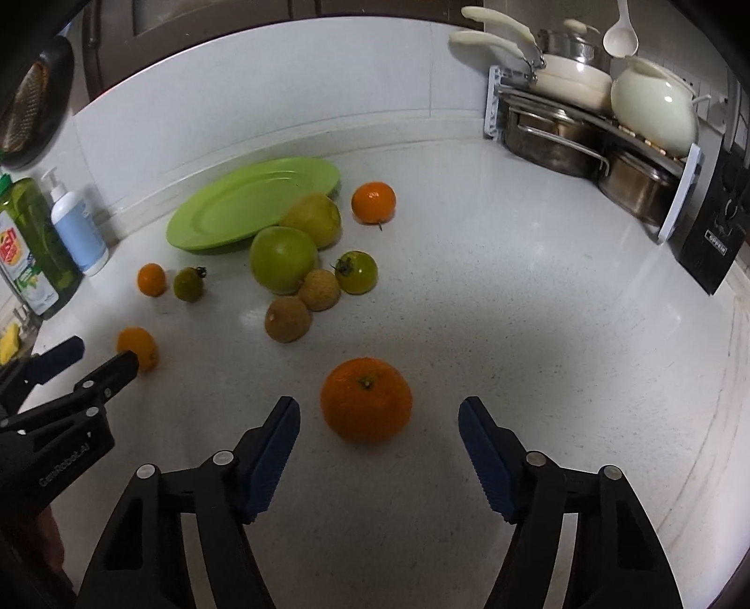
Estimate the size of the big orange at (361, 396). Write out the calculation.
Physical span ≈ 4.1 cm
Opposite edges: (333, 369), (398, 433)
Span in the image = √((398 − 333)² + (433 − 369)²) = 91 px
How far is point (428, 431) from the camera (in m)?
0.139
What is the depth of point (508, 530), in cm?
10.2
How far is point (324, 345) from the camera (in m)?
0.176
